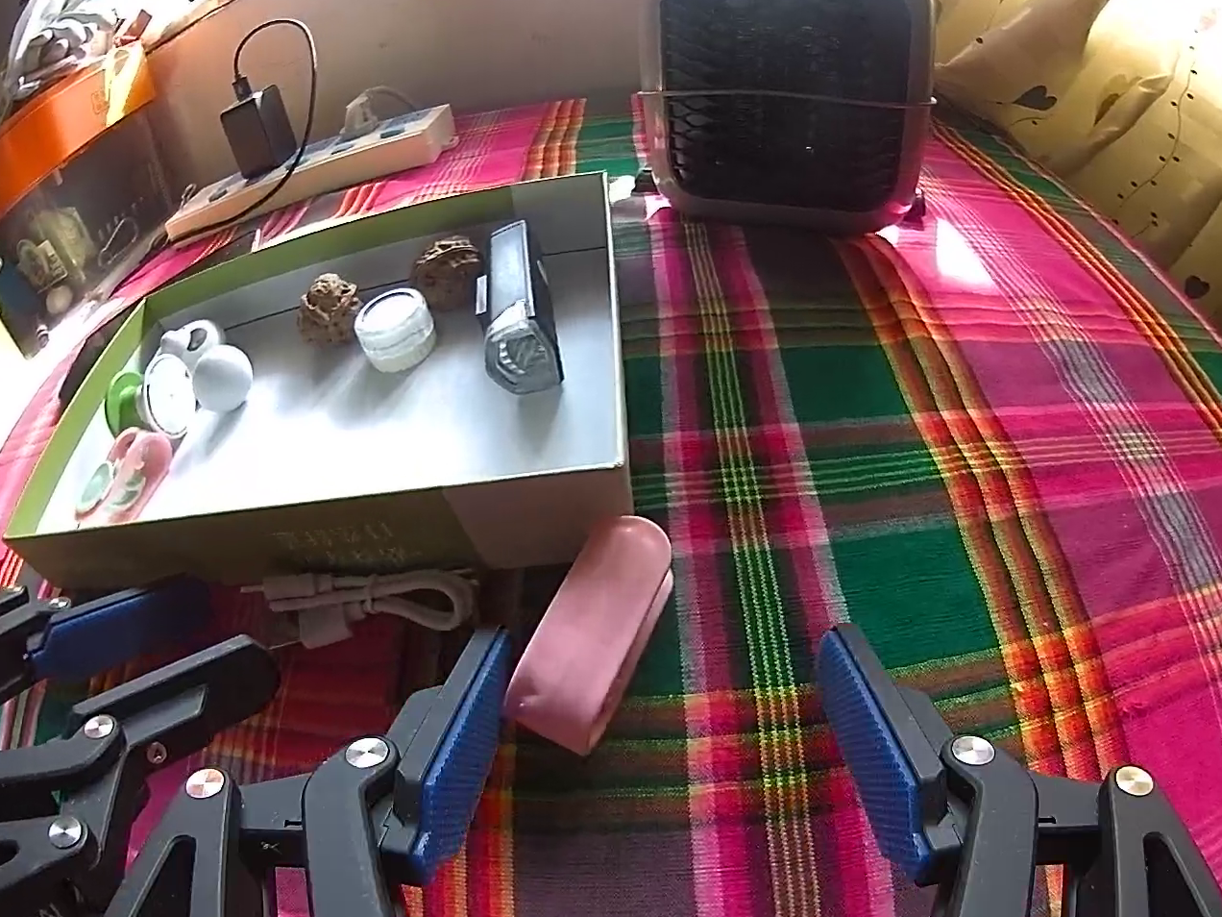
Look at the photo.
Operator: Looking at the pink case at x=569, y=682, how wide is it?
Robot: About 0.8 inches
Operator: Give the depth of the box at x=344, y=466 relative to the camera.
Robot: About 6.5 inches
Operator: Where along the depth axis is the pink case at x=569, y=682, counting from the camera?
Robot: About 4.1 inches
